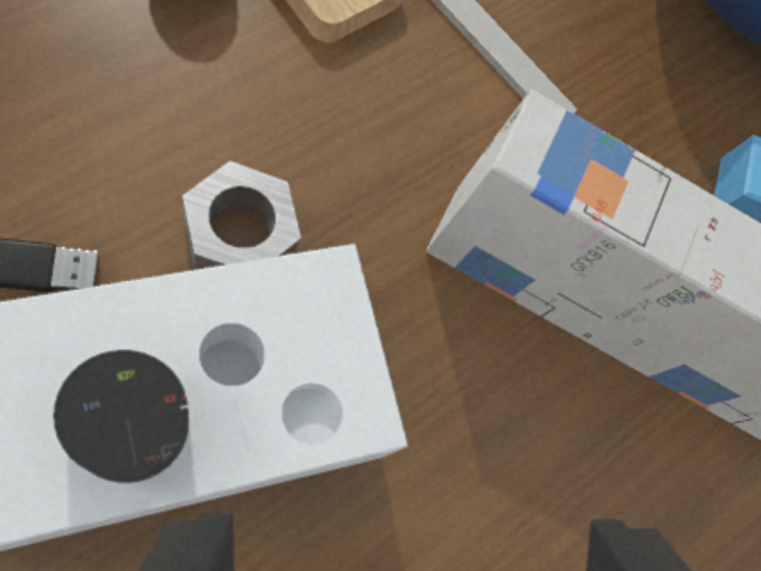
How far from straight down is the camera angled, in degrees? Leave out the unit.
23
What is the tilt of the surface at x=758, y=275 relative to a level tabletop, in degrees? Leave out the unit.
0
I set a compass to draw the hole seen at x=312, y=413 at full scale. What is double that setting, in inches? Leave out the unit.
0.7
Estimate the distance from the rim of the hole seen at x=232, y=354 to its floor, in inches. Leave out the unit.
0.8
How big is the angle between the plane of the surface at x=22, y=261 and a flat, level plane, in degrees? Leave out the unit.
0
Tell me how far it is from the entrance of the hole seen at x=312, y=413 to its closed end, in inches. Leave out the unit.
0.3
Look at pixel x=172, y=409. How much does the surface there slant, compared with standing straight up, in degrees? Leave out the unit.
90
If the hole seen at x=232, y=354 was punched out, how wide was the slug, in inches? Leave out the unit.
0.7
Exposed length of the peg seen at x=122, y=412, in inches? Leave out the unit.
0.7
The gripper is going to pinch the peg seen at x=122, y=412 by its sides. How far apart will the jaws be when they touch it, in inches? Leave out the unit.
1.2
